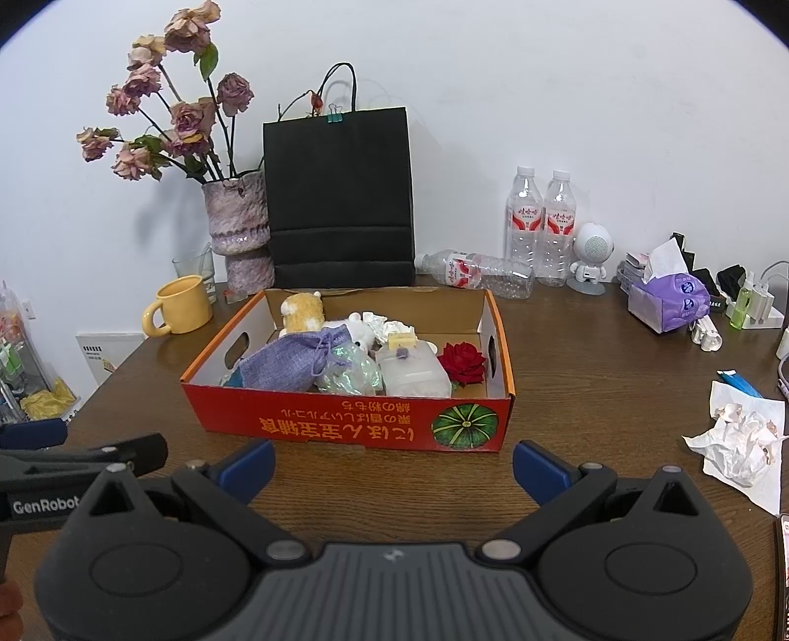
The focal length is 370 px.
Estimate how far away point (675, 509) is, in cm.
6.2
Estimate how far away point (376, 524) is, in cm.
27.7
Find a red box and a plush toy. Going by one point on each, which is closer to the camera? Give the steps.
Red box: pixel (344, 427), depth ≈ 33.0 cm
Plush toy: pixel (302, 311), depth ≈ 45.4 cm
Depths: 33.0 < 45.4
Closer to the camera: red box
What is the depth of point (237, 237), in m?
0.61
